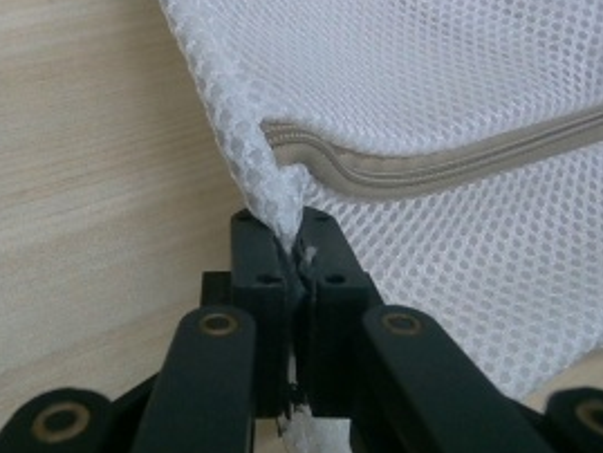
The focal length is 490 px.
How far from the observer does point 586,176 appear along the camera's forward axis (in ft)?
0.610

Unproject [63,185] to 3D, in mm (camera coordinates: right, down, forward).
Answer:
(-64, -11, 124)

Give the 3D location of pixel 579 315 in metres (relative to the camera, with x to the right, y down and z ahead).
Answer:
(0.078, 0.025, 0.149)

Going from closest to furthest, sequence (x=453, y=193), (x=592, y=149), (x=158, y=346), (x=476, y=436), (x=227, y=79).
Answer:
(x=476, y=436), (x=227, y=79), (x=158, y=346), (x=453, y=193), (x=592, y=149)

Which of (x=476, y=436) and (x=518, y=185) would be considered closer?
(x=476, y=436)

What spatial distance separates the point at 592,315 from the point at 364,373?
4.27 inches

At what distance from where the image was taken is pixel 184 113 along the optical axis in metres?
0.145

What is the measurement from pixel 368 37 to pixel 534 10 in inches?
2.92

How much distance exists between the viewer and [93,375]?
11.3 cm

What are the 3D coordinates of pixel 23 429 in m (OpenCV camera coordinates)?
(-0.032, 0.023, 0.052)

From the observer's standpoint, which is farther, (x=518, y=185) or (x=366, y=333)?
(x=518, y=185)

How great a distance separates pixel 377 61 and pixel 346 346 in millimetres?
125

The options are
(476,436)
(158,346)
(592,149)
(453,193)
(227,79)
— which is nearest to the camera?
(476,436)

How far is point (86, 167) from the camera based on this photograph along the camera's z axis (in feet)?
0.418

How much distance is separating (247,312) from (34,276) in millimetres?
71

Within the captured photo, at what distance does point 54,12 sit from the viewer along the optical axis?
13.8 centimetres

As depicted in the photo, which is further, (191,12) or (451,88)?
(451,88)

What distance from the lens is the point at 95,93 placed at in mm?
135

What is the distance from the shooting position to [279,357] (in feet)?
0.258

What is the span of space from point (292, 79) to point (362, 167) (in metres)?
0.036

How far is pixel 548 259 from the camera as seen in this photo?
0.162 metres

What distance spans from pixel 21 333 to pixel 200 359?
0.234ft

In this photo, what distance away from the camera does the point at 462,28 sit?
19.8cm
